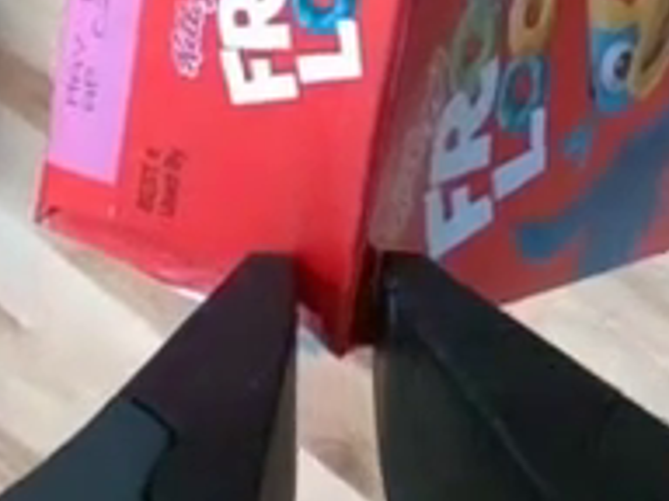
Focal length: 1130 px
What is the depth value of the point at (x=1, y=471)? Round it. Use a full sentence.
From where the picture was taken, the point at (x=1, y=471) is about 0.54m away.
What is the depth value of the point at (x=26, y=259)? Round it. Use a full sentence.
From where the picture was taken, the point at (x=26, y=259) is about 0.52m away.
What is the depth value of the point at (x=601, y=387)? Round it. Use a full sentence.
From where the picture was taken, the point at (x=601, y=387) is about 0.08m away.
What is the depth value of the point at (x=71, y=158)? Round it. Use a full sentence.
From where the picture was taken, the point at (x=71, y=158) is about 0.12m away.
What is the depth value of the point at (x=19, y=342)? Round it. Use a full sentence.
From where the picture was taken, the point at (x=19, y=342) is about 0.53m away.
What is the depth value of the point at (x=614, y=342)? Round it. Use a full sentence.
From where the picture was taken, the point at (x=614, y=342) is about 0.37m away.
